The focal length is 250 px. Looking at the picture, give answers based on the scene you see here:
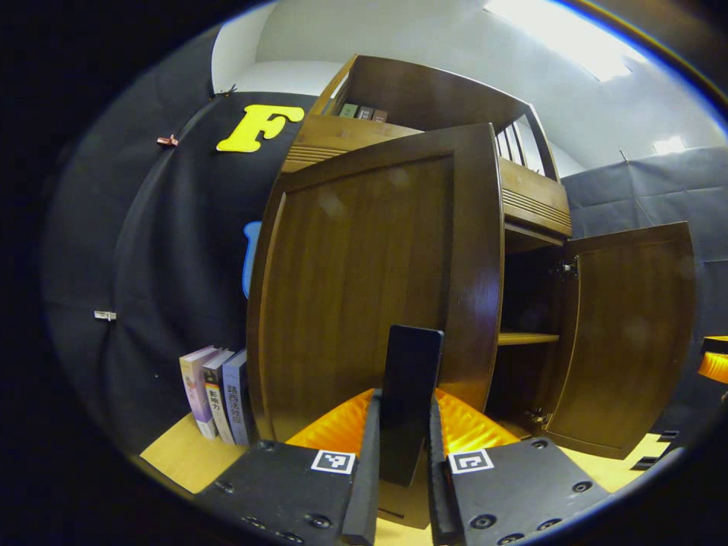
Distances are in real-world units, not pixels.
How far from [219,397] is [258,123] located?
102.9 cm

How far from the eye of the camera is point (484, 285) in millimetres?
131

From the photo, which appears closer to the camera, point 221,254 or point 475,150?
point 475,150

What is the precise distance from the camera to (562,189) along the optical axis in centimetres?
38.4

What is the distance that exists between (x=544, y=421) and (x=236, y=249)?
100.0cm

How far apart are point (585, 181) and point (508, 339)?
129.5 centimetres

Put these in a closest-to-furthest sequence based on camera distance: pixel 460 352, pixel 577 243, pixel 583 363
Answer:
pixel 460 352
pixel 583 363
pixel 577 243

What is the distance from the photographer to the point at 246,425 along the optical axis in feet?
1.251

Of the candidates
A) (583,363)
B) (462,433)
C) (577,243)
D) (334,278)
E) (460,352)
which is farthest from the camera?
(577,243)

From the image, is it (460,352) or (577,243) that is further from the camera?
(577,243)

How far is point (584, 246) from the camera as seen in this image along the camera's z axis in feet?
1.075

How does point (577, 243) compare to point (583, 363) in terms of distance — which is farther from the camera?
point (577, 243)

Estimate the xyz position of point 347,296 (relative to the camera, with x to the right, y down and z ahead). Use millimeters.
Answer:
(-14, 22, 199)

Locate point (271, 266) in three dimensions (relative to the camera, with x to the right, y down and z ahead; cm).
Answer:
(-11.2, -0.9, 28.0)

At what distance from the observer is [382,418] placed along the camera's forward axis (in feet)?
0.362

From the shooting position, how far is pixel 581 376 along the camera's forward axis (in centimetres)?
28.6

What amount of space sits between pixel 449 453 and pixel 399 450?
54mm

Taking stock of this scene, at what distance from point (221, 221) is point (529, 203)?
0.849 metres

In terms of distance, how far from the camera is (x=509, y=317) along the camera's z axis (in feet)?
1.858

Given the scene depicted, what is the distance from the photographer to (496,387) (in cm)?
56.2

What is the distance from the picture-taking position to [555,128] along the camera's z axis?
4.239 feet

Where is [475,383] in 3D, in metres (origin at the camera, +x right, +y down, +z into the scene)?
(0.065, 0.076, 0.121)

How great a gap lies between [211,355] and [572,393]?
0.769 metres
